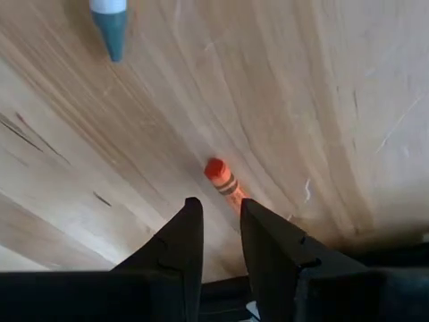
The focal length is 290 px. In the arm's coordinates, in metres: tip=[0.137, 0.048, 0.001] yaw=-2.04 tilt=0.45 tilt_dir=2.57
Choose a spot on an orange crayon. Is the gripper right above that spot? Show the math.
Orange crayon: pixel (222, 183)
Where the gripper would land: (226, 191)
Gap right in the picture ≈ -0.001 m
Gap up in the picture ≈ 0.005 m
Picture right, in the arm's axes = (cos(yaw), sin(yaw)) = (cos(-2.04), sin(-2.04)) = (-0.452, -0.892)
Picture up, in the arm's axes = (-sin(yaw), cos(yaw)) = (0.892, -0.452)
Move = gap right × picture right + gap up × picture up = -0.001 × (-0.452, -0.892) + 0.005 × (0.892, -0.452) = (0.005, -0.001) m
New position = tip + move = (0.137, 0.048) + (0.005, -0.001) = (0.142, 0.047) m
Length of the move = √(0.005² + (-0.001)²) = 0.005 m
Lined up (within 0.02 m)? 0.005 < 0.02, so yes
